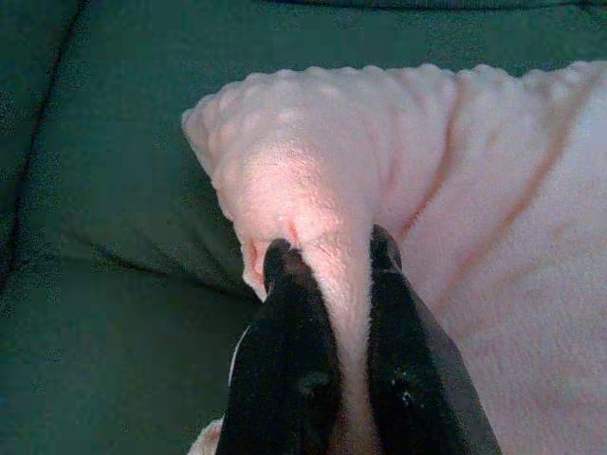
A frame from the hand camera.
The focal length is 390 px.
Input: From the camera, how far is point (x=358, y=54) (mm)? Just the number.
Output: 299
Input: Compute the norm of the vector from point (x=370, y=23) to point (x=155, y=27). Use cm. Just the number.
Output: 17.5
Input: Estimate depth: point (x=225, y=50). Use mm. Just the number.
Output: 277
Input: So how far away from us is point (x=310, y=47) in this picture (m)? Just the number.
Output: 0.294
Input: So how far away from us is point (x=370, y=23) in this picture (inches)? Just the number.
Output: 12.8
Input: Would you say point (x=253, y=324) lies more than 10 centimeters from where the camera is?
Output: nope
